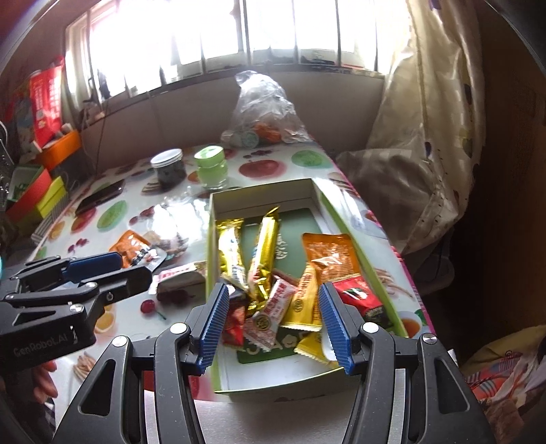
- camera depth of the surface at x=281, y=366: 6 inches
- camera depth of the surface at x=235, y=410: 5 inches
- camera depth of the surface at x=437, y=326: 21 inches
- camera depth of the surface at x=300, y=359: 6 inches
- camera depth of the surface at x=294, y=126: 18 inches
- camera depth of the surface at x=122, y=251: 10 inches
